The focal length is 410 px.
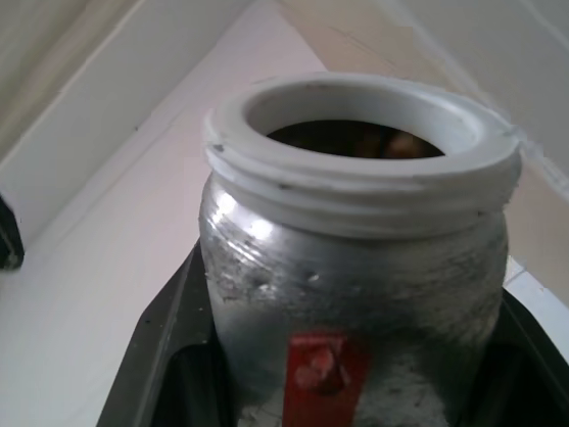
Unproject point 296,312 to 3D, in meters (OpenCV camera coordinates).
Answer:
(0.002, 0.013, 0.054)

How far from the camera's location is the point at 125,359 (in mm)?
59

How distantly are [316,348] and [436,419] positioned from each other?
2.5cm

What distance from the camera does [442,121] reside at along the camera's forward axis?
62 millimetres

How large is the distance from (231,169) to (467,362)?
1.76 inches

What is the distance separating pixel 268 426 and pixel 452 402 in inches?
1.14

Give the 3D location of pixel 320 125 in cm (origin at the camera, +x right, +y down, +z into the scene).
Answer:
(0.6, -1.5, 6.7)

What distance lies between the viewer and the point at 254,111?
0.198 feet

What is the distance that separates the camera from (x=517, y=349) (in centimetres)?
6.2

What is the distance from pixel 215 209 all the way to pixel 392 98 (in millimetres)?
33

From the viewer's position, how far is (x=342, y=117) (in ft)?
0.219

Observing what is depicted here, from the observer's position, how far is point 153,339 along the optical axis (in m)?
0.061

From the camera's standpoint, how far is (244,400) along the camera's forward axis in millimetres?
63

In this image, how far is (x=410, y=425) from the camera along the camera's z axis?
0.200 feet

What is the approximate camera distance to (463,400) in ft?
0.210

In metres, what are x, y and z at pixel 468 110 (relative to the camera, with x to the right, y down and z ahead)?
(0.028, -0.016, 0.060)

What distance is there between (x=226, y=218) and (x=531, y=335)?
5.2 centimetres
